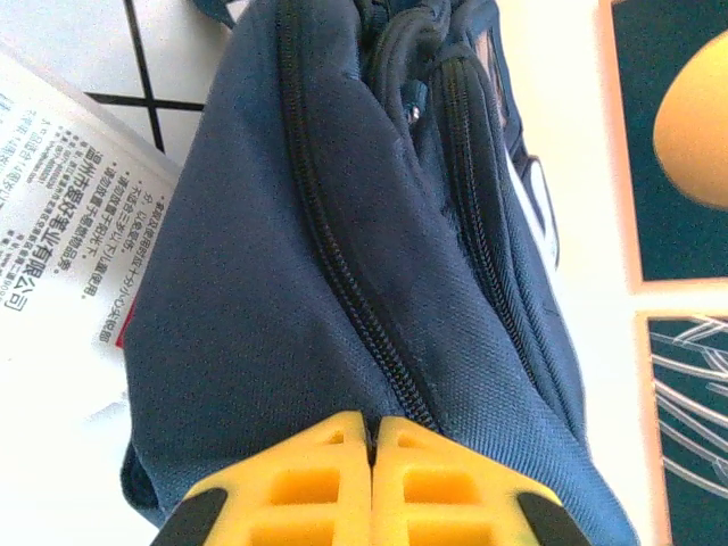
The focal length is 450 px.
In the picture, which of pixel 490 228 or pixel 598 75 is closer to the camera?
pixel 490 228

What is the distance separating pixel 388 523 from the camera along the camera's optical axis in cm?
5.7

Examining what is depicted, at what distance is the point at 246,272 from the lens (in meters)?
0.106

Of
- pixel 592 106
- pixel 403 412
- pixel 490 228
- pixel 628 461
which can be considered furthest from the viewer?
pixel 628 461

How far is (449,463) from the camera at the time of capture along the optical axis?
71mm

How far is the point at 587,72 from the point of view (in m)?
0.502

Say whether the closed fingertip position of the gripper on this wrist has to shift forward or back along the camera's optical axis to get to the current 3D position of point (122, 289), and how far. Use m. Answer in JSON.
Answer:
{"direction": "forward", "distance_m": 0.052}

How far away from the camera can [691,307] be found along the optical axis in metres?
0.489

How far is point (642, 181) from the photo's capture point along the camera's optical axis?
49.2 centimetres

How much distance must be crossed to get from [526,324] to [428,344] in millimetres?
34

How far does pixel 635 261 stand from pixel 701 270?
0.203ft

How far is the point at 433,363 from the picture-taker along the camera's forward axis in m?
0.097

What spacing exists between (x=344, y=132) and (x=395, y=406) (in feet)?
0.219

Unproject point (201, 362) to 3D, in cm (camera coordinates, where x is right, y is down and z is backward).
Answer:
(-3.7, 2.0, -10.3)

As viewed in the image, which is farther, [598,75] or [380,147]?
[598,75]

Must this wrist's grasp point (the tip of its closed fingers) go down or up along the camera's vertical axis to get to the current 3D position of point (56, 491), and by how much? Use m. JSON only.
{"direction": "down", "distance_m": 0.044}

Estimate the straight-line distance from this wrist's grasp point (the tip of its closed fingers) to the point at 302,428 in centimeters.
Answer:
1.5

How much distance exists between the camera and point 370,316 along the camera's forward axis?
0.102 meters

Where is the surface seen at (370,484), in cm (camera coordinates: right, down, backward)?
(0.1, 3.0, -6.5)

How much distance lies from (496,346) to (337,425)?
1.52 inches

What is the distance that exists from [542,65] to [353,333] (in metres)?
0.544

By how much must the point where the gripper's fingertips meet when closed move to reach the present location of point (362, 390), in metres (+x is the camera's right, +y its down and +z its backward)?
(-0.001, -0.010, -0.001)

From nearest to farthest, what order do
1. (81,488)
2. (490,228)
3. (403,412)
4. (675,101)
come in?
(403,412)
(490,228)
(81,488)
(675,101)

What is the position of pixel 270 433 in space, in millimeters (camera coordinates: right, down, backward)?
(-20, 35, -98)

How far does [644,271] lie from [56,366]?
55.9cm

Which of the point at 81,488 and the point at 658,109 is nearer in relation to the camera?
the point at 81,488

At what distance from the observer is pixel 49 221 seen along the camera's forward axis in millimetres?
128
